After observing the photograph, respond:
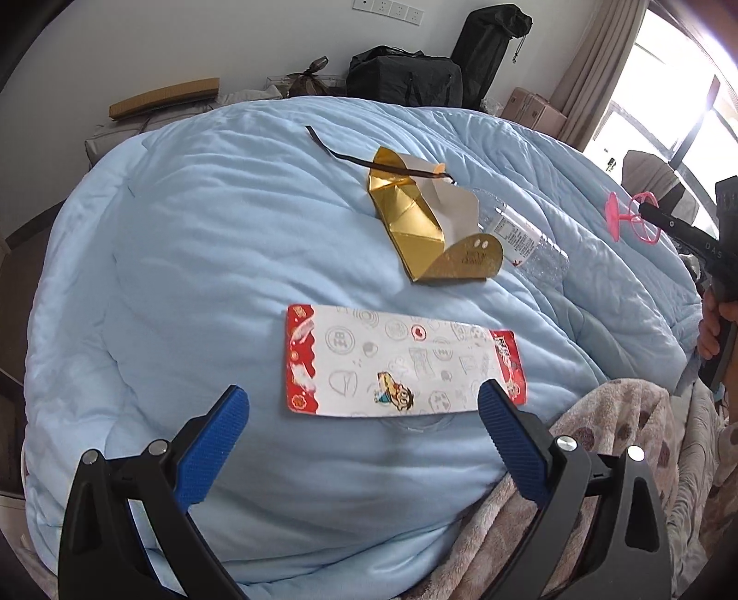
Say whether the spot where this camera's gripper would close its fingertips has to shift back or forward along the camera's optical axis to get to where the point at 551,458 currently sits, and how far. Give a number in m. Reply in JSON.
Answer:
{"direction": "back", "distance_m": 0.071}

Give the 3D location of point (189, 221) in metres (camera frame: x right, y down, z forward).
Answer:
(-0.135, -0.067, 0.180)

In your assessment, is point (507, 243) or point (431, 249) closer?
point (431, 249)

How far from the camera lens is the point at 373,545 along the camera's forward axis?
14.3 cm

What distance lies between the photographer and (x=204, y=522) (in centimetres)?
11.4

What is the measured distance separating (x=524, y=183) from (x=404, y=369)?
488mm

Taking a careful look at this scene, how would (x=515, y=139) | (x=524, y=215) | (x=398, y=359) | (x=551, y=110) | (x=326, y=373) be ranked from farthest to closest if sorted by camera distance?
1. (x=551, y=110)
2. (x=515, y=139)
3. (x=524, y=215)
4. (x=398, y=359)
5. (x=326, y=373)

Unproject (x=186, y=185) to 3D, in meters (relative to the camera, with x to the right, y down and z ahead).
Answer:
(-0.158, -0.109, 0.197)

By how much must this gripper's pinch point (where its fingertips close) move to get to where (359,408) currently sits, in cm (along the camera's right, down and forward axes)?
(-0.3, 1.8, 1.4)

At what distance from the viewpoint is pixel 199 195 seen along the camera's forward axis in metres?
0.193

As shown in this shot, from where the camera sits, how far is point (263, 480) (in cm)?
13.5

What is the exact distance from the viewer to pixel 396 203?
23.0cm

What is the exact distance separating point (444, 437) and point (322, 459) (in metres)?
0.083

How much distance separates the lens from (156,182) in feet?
0.702

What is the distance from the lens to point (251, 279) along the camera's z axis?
169 millimetres

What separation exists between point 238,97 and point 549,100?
6.813 feet

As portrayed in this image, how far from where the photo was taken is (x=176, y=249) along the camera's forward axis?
17.0 cm

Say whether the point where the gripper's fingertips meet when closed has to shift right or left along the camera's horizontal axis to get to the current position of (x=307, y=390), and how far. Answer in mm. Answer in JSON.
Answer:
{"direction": "left", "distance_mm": 29}

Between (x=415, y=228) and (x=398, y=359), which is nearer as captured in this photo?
(x=398, y=359)

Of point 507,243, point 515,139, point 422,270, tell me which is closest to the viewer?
point 422,270

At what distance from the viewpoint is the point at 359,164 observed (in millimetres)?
244

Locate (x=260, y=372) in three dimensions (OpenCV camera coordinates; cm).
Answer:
(-5.9, 3.6, 15.0)

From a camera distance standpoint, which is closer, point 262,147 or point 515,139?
point 262,147

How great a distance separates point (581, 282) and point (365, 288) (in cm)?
35.3

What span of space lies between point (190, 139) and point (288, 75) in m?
0.934

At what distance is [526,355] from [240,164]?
317mm

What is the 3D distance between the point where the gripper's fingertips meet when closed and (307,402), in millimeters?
31
